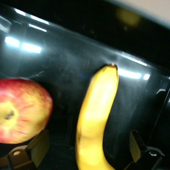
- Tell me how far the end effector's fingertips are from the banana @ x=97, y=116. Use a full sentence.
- The banana @ x=97, y=116 is located 2.8 cm from the end effector's fingertips.
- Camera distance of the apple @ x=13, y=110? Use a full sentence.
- The apple @ x=13, y=110 lies at roughly 13.5 cm from the camera.
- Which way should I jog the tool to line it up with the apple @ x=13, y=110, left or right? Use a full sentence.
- Compared with the jaws, the apple @ x=13, y=110 is off to the left.
